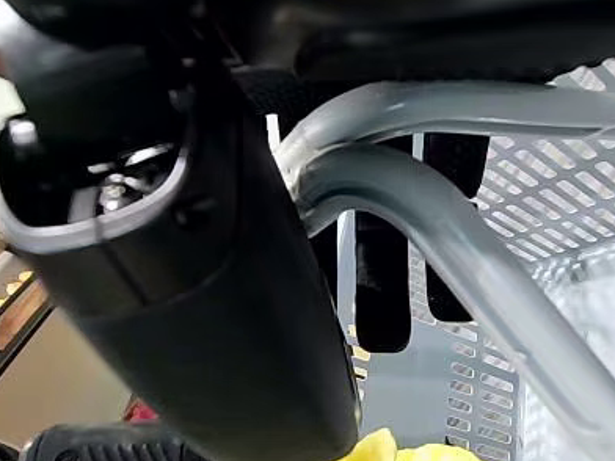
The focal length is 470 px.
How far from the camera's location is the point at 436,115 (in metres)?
0.083

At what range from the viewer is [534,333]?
0.086m

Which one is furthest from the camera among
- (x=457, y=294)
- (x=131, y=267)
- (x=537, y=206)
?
(x=537, y=206)

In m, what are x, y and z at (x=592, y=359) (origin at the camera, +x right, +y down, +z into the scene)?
(0.057, 0.026, 0.088)

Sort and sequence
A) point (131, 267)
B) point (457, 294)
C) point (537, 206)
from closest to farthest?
point (131, 267) → point (457, 294) → point (537, 206)

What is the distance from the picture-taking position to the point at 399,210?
84 millimetres

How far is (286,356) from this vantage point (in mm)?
69

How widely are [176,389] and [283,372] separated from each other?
0.015 meters

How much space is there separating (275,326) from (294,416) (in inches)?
0.75

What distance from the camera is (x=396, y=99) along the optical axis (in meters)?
0.081

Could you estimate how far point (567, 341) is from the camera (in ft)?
0.286

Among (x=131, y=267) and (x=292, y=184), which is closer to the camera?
(x=131, y=267)

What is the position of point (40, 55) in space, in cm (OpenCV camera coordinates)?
(-2.9, -1.9, 5.4)

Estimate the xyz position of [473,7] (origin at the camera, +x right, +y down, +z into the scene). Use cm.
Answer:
(1.7, -2.3, 4.9)

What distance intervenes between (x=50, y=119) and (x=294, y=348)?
42mm

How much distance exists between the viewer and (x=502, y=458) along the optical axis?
35.5 cm

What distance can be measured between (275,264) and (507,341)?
0.051 metres

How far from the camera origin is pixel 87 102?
56mm

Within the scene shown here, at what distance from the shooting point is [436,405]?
35.3 cm

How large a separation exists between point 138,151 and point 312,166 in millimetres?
36

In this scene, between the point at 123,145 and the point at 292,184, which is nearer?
the point at 123,145

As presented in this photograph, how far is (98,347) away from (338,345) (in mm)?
36

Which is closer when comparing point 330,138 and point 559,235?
point 330,138
